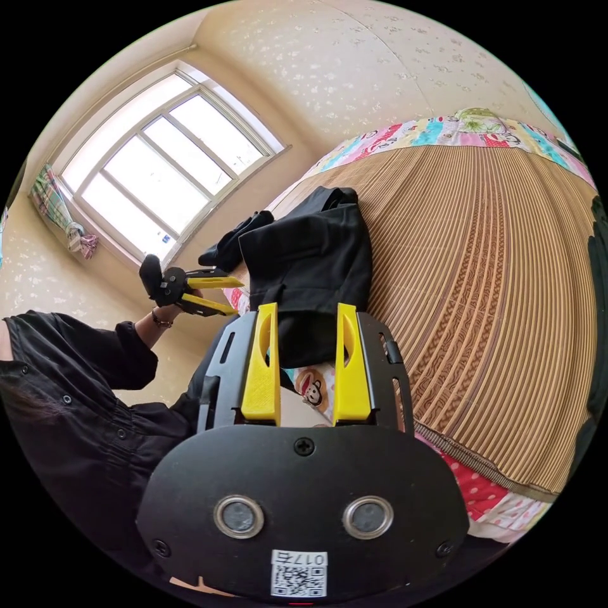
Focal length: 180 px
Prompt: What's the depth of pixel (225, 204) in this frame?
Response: 1319mm

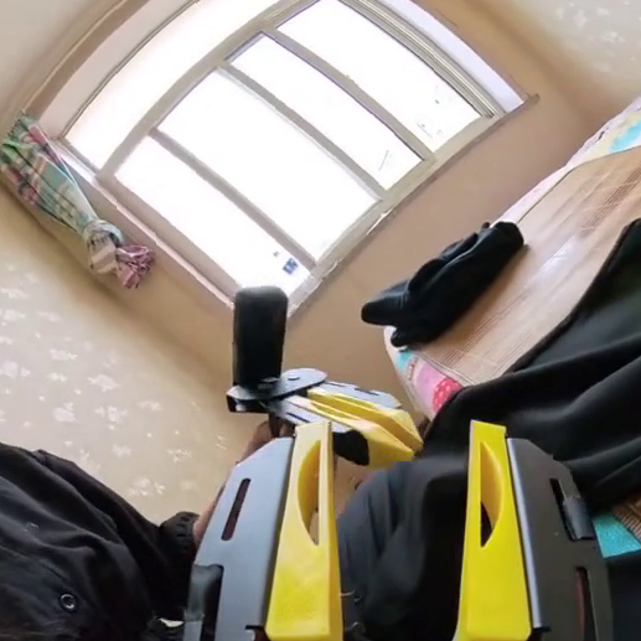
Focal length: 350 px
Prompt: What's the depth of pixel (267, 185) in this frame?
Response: 1842mm

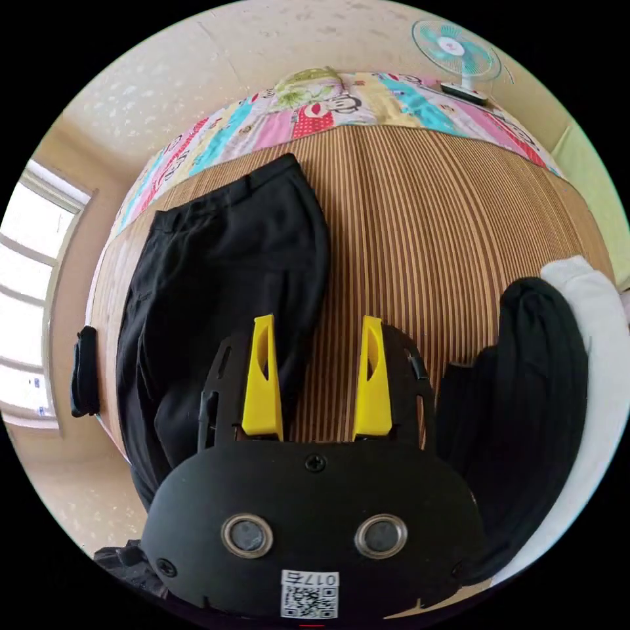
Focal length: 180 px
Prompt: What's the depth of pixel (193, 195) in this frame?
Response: 317mm

